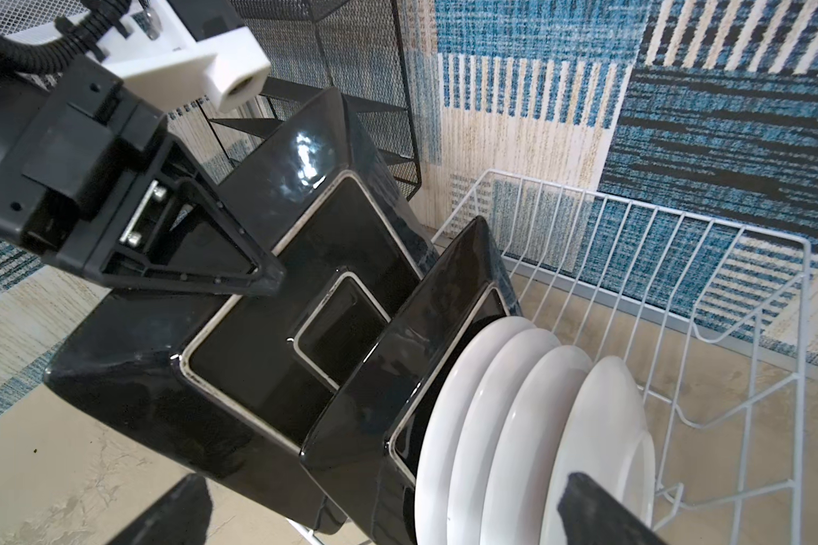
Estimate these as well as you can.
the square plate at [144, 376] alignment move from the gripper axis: 11.8 cm to the left, then 2.4 cm down
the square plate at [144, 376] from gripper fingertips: 14.3 cm
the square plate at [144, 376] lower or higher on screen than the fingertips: higher
